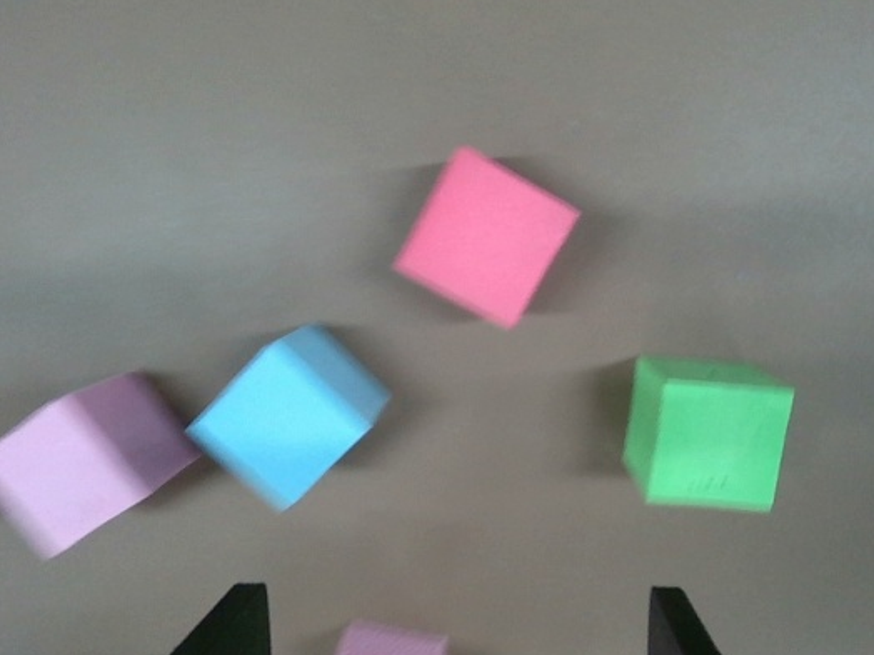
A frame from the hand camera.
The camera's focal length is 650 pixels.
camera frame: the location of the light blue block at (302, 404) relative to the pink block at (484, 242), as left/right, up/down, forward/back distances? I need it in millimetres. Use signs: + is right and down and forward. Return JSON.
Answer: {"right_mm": -85, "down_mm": 71, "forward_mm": 17}
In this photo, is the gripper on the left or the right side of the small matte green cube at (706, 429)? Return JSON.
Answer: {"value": "left"}
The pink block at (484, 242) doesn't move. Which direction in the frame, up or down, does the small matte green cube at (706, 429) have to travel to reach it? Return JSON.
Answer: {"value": "up"}
